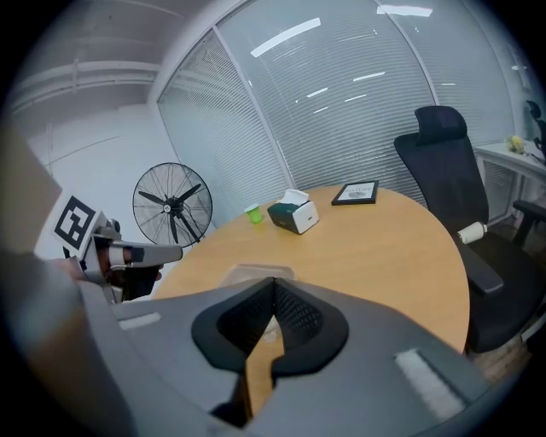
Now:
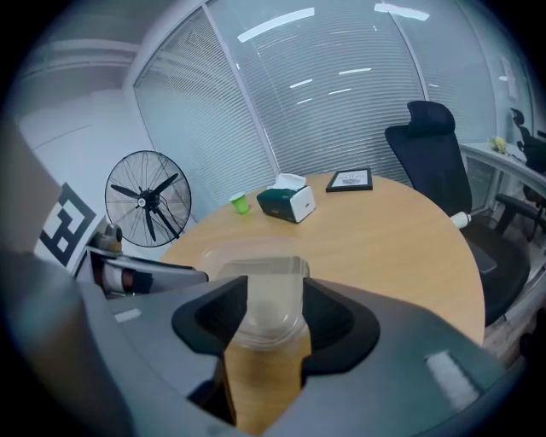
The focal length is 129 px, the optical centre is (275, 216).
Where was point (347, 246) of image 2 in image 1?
[339, 258]
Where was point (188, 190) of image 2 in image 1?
[209, 199]
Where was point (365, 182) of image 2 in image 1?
[369, 195]
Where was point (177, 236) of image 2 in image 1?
[197, 240]
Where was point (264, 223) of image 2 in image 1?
[273, 232]
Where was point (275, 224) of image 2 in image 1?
[282, 234]
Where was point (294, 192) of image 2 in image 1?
[297, 207]
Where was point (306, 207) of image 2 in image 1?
[309, 220]
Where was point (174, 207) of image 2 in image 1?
[196, 214]
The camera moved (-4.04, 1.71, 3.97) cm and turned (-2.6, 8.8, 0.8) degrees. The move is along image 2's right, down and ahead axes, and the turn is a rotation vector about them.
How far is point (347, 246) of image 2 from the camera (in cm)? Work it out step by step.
In image 1: (339, 258)
Lens distortion: too large to triangulate
Depth by eye ≈ 21.4 cm
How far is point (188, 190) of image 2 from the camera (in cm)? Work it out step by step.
In image 1: (209, 199)
Lens distortion: too large to triangulate
Depth by eye ≈ 88.0 cm
